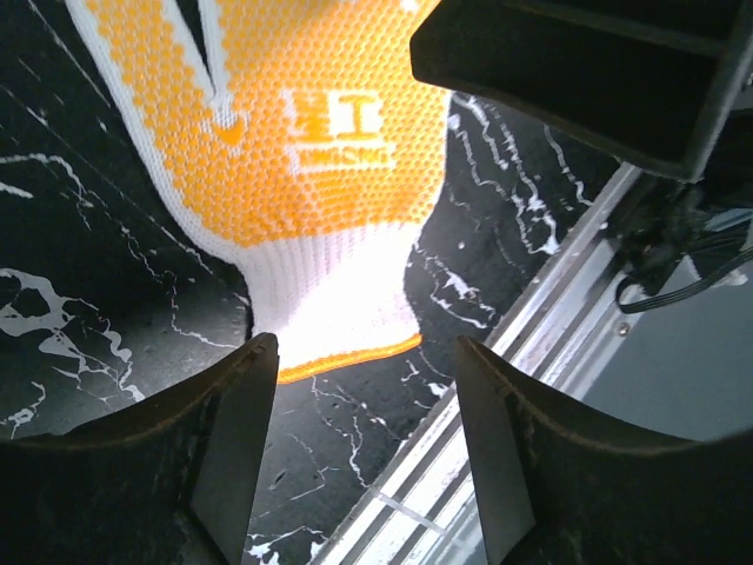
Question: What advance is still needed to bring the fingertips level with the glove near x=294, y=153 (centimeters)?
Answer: 7.0

